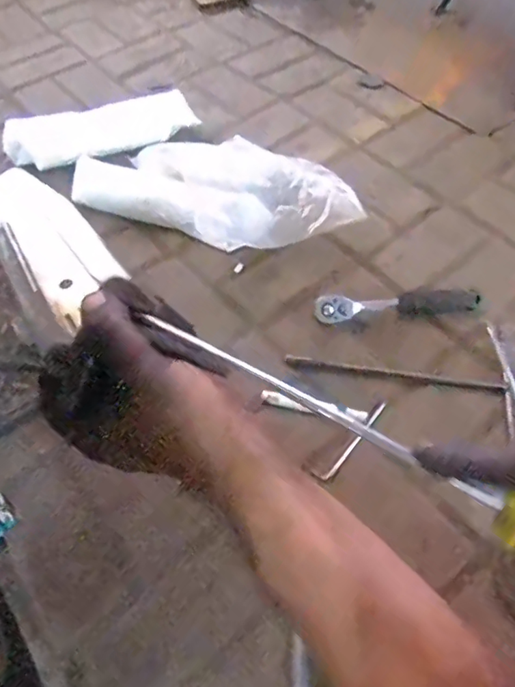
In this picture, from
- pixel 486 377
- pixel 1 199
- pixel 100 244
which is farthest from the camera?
pixel 1 199

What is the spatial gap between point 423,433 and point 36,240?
0.632 m

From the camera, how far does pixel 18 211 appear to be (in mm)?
863

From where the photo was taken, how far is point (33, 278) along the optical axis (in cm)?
75.5

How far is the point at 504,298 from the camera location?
0.805m

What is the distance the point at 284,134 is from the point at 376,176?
217 mm

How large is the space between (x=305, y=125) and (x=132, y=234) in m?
0.425

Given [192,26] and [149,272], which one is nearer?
[149,272]

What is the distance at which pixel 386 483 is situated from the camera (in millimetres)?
637

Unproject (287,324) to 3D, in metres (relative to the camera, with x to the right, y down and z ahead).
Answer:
(0.045, -0.028, 0.786)

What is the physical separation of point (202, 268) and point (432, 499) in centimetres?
49.0

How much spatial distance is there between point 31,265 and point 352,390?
0.500 metres

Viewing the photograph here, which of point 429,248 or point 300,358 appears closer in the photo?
point 300,358

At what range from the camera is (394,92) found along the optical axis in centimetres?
109.5

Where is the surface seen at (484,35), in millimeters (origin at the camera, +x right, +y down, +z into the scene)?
(517, -700, 1186)

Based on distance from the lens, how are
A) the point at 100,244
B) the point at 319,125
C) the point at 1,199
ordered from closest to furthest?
the point at 100,244
the point at 1,199
the point at 319,125

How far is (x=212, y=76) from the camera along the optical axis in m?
1.186

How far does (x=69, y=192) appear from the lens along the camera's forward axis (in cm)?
95.0

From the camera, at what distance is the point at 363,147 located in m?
1.011

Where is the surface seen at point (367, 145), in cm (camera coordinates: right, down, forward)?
(21.3, -38.6, 101.4)

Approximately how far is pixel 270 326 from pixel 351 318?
0.122 metres

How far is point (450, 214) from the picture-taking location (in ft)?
2.954

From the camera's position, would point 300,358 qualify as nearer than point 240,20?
Yes
